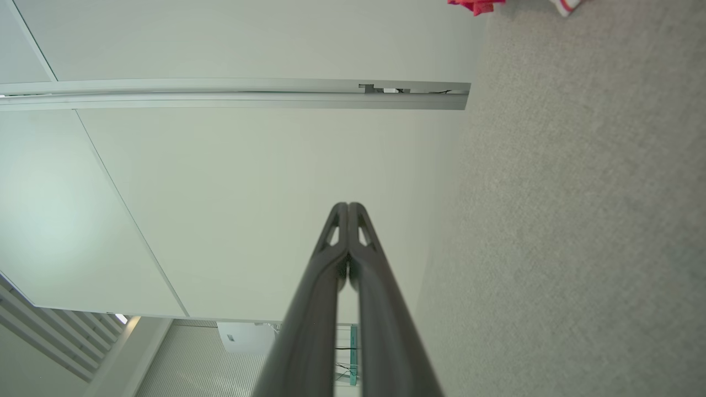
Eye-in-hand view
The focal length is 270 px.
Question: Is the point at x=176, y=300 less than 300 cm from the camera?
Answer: Yep.

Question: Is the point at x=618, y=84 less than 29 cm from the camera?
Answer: Yep.

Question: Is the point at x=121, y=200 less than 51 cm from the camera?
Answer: Nope.

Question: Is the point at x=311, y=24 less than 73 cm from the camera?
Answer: Yep.

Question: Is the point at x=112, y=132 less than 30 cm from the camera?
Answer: Nope.

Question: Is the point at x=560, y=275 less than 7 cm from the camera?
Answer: Nope.

